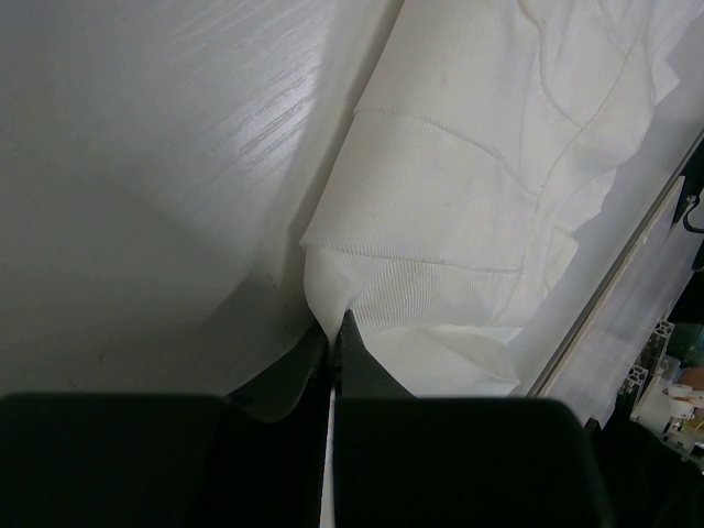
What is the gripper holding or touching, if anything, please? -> The gripper's tips are pinching the edge of a piece of white fabric.
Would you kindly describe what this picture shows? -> A dark gripper is at the edge of a piece of white ribbed fabric with visible seams, lying on a pale, shiny surface, with some clutter in the background on the right.
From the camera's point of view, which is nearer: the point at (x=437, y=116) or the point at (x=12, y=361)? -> The point at (x=12, y=361).
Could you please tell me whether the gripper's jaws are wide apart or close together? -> Close together
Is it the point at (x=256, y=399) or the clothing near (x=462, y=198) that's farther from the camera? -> The clothing near (x=462, y=198).
